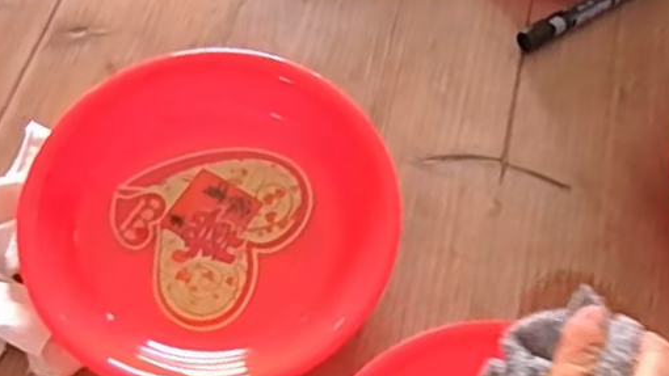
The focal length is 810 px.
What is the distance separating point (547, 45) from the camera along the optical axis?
50.7 centimetres

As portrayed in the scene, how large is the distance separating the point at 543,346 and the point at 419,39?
0.221 meters

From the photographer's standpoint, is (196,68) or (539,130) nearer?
(196,68)

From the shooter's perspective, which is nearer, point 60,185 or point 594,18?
point 60,185

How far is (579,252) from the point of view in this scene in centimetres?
44.7

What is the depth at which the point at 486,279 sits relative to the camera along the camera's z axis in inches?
17.25

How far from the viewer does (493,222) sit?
45.4cm

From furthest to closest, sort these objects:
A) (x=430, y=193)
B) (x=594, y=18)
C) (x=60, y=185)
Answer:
(x=594, y=18) → (x=430, y=193) → (x=60, y=185)

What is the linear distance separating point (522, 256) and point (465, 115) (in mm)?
93

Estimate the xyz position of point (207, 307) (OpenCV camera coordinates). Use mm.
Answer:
(-66, 63, 421)

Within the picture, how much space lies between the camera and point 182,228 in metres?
0.441

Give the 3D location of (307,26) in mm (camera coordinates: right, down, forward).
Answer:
(-17, -102, 514)

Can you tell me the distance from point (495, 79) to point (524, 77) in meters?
0.017

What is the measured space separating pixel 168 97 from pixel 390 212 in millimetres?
133

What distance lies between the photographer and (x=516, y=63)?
502 mm

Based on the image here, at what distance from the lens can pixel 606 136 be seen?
1.575ft

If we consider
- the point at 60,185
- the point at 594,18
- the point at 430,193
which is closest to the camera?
the point at 60,185

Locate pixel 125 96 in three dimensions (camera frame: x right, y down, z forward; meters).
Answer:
(-0.111, -0.049, 0.425)

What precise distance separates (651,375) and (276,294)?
0.181m

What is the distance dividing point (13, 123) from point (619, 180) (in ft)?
1.169

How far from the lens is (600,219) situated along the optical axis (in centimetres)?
45.7

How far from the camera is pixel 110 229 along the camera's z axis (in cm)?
42.9

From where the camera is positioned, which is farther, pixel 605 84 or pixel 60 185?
pixel 605 84
